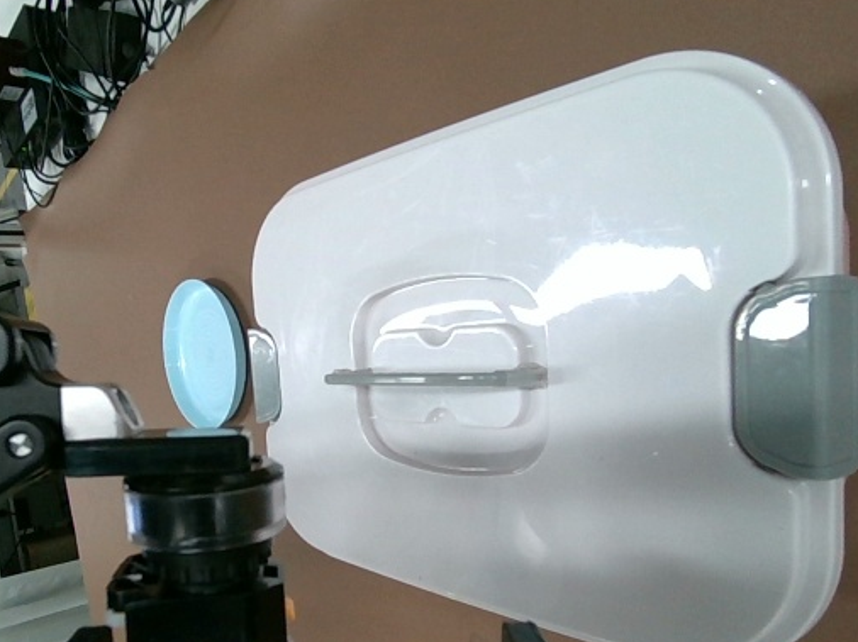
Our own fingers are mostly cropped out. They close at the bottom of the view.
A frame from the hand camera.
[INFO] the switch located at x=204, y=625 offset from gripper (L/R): 21 millimetres to the left
